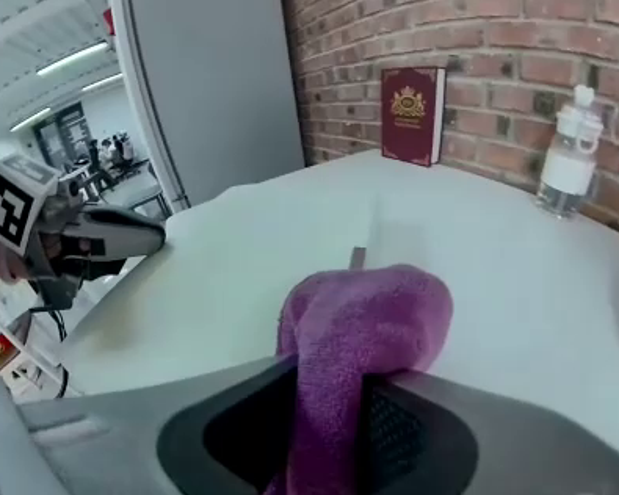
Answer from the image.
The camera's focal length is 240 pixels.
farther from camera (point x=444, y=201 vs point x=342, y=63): Point x=342, y=63
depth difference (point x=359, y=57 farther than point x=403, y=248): 269 millimeters
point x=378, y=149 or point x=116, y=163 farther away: Point x=116, y=163
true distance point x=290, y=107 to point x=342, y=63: 269 millimeters
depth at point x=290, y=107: 819 millimeters
